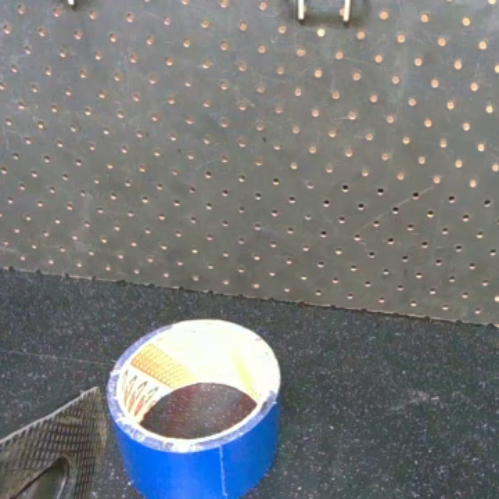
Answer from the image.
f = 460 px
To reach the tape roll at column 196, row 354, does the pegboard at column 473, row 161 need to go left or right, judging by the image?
Left
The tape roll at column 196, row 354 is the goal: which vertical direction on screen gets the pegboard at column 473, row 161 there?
Down
